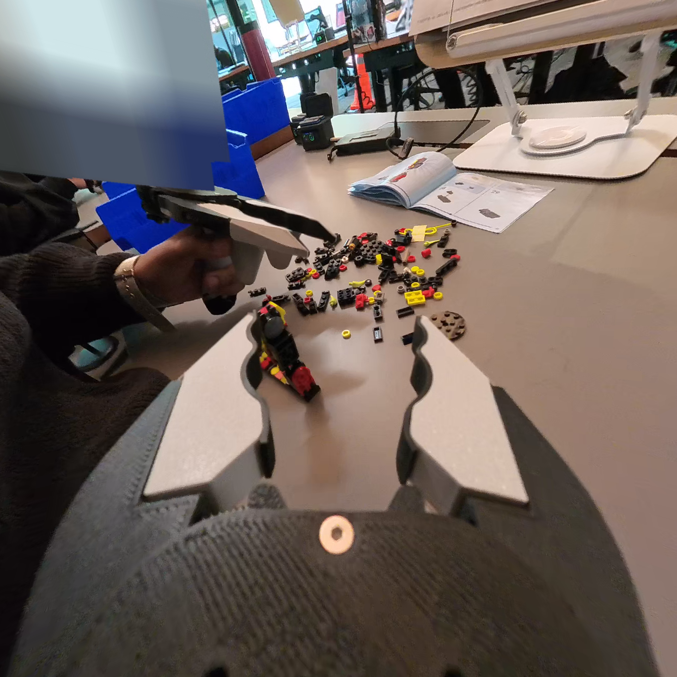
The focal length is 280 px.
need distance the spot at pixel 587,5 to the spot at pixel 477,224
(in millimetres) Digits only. 178
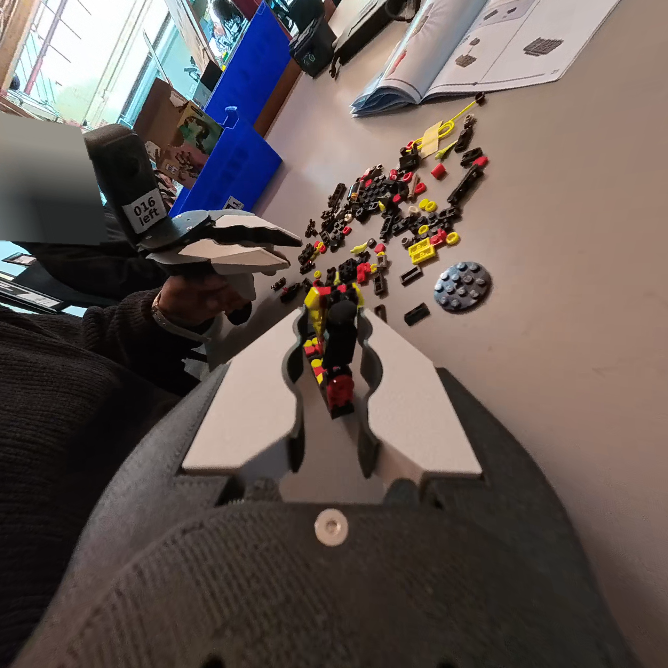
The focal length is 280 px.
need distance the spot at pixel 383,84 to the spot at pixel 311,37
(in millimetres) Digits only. 379
